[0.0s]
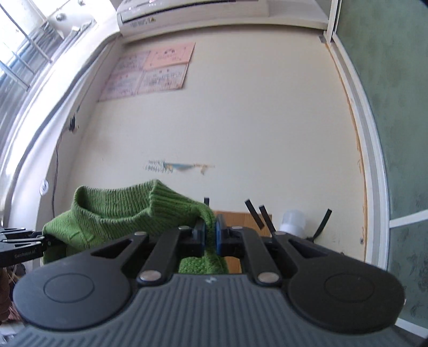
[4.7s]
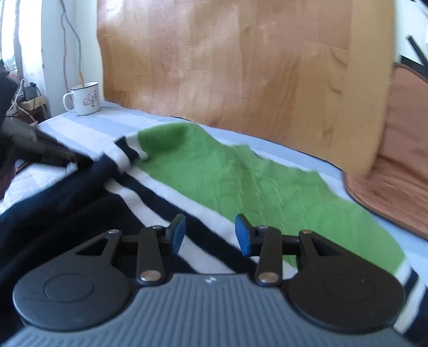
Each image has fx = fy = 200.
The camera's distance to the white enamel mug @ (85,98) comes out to 0.475 m.
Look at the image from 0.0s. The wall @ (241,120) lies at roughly 0.656 m from the camera.
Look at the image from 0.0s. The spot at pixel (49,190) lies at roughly 0.615 m from the camera.
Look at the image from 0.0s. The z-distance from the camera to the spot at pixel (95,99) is 0.886 m.
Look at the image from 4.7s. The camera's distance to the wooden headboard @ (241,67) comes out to 0.289 m.
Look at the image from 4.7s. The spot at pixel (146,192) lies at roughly 0.240 m from the camera.
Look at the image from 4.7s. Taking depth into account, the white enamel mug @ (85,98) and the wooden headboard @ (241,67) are 0.480 m apart.
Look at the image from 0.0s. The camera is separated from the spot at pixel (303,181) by 0.539 m.
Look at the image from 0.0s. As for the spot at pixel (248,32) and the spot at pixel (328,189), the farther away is the spot at pixel (248,32).
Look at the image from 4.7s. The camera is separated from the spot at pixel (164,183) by 0.252 m.
